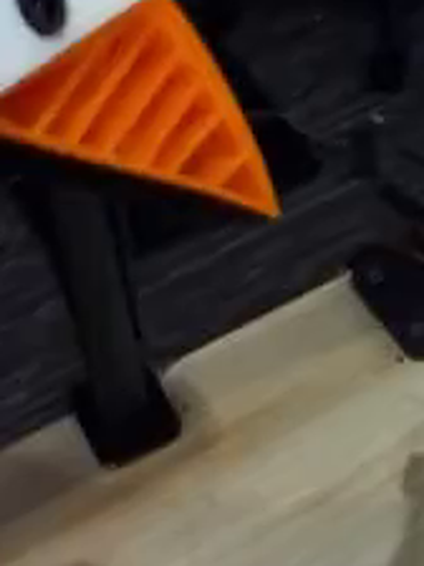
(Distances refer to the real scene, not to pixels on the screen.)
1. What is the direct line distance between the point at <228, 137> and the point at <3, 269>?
143.7 cm
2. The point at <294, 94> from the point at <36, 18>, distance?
172.3 cm
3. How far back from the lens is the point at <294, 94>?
181.0 cm
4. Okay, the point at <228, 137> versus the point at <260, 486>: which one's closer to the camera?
the point at <228, 137>
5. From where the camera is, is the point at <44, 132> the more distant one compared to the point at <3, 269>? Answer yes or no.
no
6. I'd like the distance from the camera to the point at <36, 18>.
12.6 cm
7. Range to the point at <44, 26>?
12.4 cm
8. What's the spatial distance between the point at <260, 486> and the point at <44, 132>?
35.9 cm
